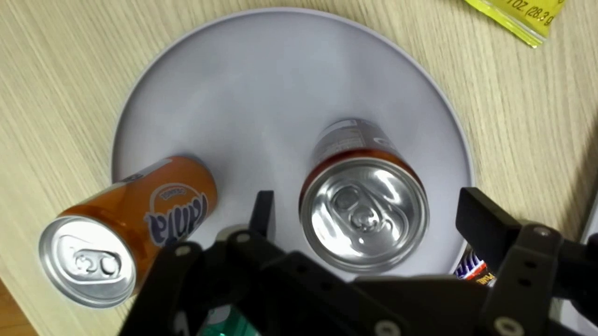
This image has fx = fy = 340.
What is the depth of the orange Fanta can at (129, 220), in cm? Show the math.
Real size ≈ 11.1 cm
Edge pixels: (60, 290), (192, 158)
Apparent size = √((192 − 60)² + (290 − 158)²) = 187 px
Depth = focal length × real size / apparent size = 340 × 11.1 / 187 = 20.2 cm
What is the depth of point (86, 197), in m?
0.286
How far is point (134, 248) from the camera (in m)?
0.168
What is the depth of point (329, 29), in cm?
21.6
